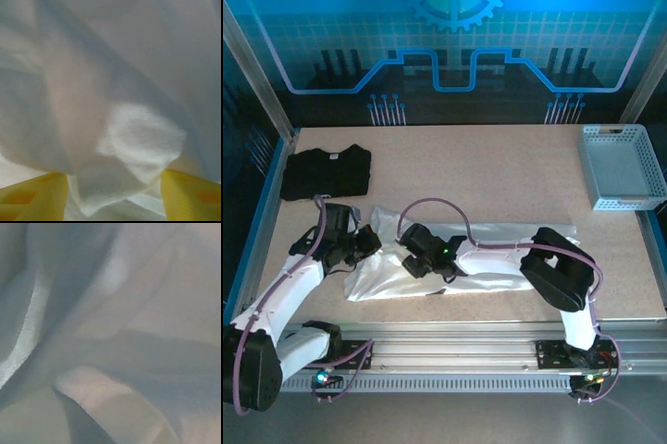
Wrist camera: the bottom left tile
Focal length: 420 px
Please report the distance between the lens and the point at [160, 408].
141 mm
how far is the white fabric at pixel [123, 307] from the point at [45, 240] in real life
37 mm
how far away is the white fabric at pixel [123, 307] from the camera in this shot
146 mm
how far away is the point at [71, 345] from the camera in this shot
134 mm
